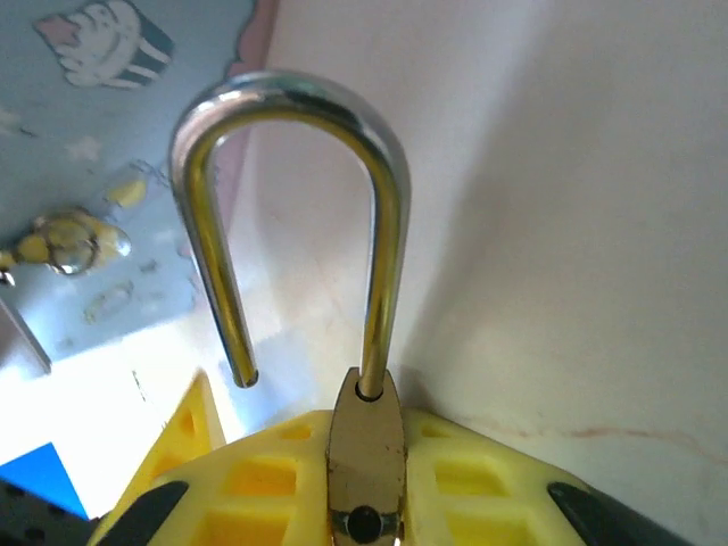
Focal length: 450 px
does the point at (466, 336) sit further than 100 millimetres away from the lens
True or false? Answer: False
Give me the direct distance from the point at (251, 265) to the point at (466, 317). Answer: 80 millimetres
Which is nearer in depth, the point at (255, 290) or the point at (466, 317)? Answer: The point at (466, 317)
